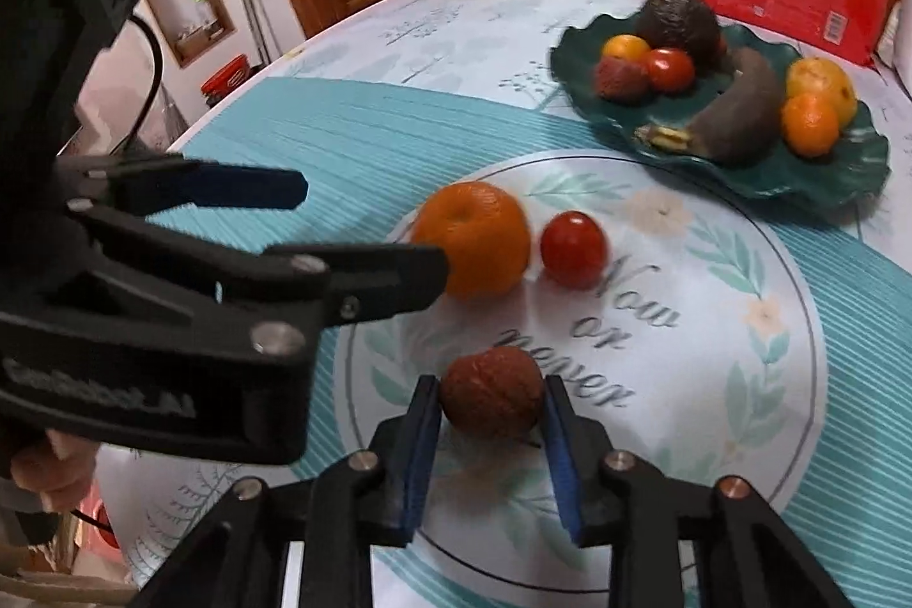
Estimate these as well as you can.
Input: Any idea how wide the red tomato is? No need to be exact.
Output: 25 millimeters
Input: For a two-finger grasp, how wide is the brownish-red lychee? No need to be exact.
Output: 30 millimeters
Input: What is the depth value of the red tomato? No need to be exact.
Output: 136 millimeters
Input: Quick one: depth of the brownish-red lychee? No need to be exact.
Output: 106 millimeters
